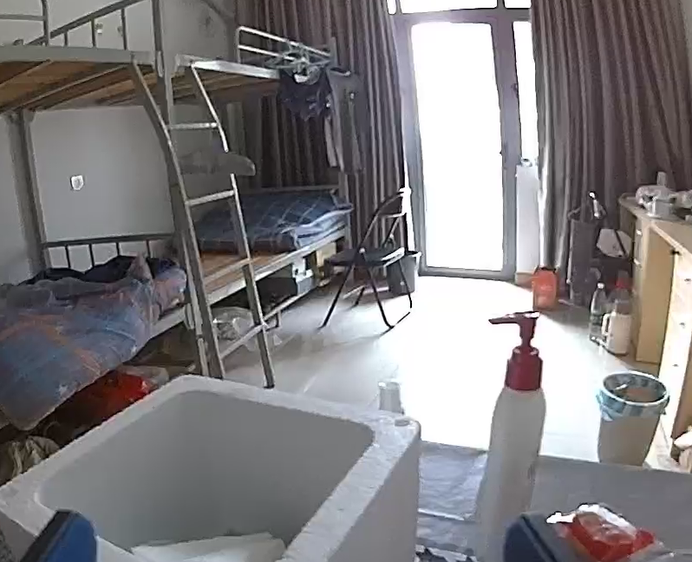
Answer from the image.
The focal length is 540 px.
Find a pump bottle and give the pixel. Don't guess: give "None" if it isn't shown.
<515, 455>
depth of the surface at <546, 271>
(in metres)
Approximately 3.26 m.
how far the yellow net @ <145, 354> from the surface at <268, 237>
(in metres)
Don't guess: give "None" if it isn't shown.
None
